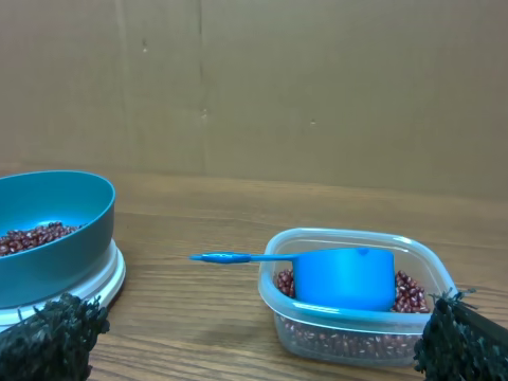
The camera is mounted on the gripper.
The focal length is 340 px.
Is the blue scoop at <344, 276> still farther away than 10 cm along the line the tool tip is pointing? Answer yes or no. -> yes
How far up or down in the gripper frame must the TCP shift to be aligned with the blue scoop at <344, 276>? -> down 9.6 cm
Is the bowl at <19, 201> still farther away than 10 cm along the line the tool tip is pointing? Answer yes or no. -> yes
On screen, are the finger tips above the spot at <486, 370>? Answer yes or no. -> yes
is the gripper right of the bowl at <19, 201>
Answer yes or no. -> yes
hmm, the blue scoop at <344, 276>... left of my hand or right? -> right
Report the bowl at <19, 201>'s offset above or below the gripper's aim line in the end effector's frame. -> down 9.9 cm
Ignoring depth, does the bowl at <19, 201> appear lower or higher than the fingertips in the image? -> higher
